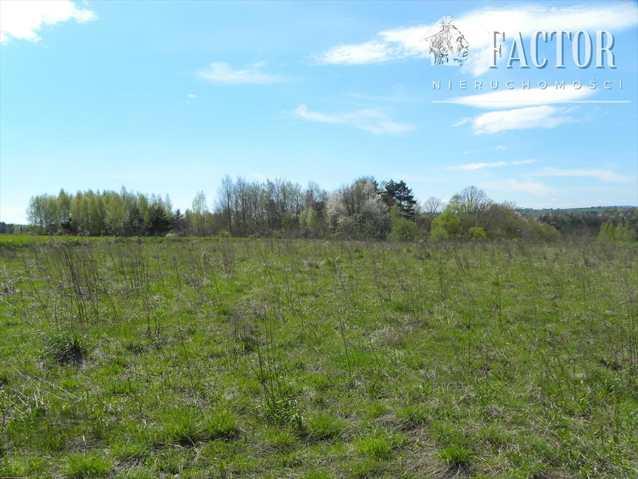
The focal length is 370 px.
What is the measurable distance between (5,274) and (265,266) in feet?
24.4

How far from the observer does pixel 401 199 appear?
48.9 meters

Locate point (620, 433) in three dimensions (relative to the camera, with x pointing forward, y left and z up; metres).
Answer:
(3.51, -2.89, -1.86)

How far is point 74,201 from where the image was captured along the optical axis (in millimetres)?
52594

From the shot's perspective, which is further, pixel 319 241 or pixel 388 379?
pixel 319 241

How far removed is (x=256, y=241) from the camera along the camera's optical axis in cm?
1958

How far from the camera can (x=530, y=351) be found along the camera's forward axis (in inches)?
217

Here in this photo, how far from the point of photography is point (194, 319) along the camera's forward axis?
7129mm

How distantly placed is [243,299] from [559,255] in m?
14.1

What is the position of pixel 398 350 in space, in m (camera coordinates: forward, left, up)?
(5.68, -1.23, -1.71)

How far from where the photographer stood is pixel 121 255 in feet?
42.2

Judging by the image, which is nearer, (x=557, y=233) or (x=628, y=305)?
(x=628, y=305)

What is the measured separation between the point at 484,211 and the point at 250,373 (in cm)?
4746

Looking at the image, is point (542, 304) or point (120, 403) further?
point (542, 304)

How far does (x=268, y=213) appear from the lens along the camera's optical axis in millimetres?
61719

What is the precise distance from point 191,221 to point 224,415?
65.7 metres

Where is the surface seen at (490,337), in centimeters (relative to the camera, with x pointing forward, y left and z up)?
(606, -283, -162)

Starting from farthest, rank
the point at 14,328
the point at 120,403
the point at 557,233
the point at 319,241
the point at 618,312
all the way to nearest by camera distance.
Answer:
1. the point at 557,233
2. the point at 319,241
3. the point at 618,312
4. the point at 14,328
5. the point at 120,403

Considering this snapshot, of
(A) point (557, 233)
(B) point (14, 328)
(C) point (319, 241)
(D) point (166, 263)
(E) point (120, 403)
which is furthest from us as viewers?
(A) point (557, 233)

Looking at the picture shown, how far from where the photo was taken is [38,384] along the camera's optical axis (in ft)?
14.4

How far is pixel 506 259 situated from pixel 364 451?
13.2m

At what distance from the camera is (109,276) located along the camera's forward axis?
1074cm

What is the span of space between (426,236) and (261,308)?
19299mm
